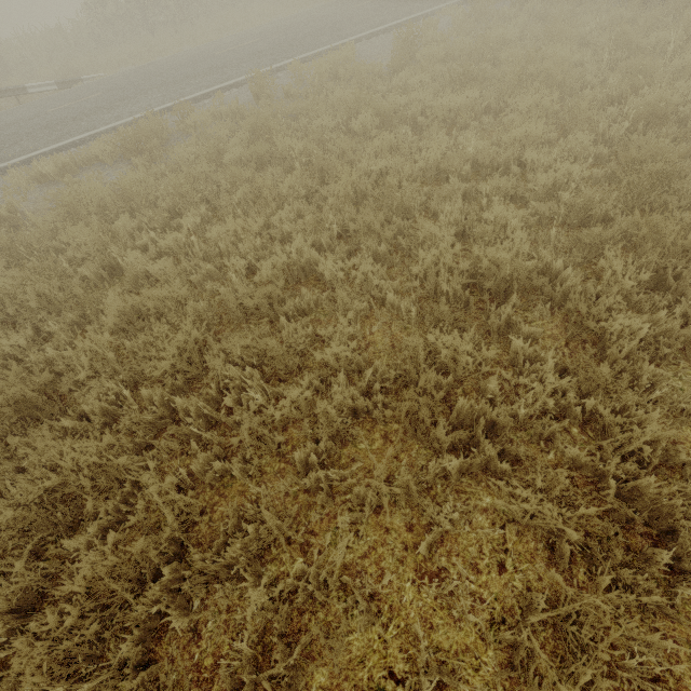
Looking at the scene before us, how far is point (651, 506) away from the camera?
2203mm

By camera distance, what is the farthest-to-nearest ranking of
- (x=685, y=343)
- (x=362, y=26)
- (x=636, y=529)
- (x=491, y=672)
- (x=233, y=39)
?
(x=233, y=39)
(x=362, y=26)
(x=685, y=343)
(x=636, y=529)
(x=491, y=672)

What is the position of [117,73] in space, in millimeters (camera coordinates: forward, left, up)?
(13664, 9031, 10739)

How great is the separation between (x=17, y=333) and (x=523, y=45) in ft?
37.1

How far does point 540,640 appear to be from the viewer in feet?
7.02

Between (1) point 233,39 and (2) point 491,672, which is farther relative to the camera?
(1) point 233,39

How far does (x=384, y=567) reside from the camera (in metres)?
2.51

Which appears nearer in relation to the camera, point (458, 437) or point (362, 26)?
point (458, 437)

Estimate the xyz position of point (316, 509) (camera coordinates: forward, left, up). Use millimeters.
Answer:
(2742, 227, -1298)

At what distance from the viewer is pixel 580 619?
6.62 feet

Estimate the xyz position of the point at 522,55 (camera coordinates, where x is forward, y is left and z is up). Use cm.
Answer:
(663, -339, 557)

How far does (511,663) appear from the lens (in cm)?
210

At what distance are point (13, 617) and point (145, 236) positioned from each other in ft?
15.3

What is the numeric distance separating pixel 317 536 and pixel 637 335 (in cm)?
317

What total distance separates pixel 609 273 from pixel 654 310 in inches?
27.1

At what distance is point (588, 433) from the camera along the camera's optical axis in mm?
2836

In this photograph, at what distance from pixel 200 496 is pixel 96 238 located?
436 cm

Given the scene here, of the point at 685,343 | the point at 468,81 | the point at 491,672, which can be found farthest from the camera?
the point at 468,81

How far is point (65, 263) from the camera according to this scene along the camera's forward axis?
516 centimetres

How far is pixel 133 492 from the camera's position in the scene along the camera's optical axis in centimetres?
312

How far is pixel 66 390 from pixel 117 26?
23.3 m

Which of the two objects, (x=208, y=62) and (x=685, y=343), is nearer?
(x=685, y=343)
